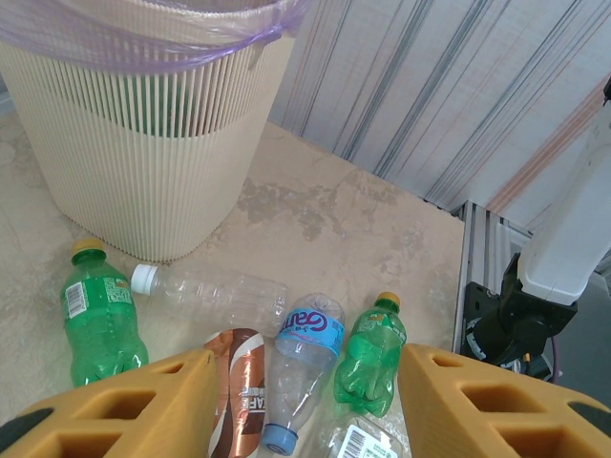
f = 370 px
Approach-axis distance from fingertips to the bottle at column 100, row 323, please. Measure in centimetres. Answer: approx. 18.7 cm
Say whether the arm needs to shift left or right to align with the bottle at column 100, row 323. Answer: left
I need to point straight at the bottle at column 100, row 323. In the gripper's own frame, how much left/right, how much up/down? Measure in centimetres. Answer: left: 18.1 cm and down: 15.0 cm
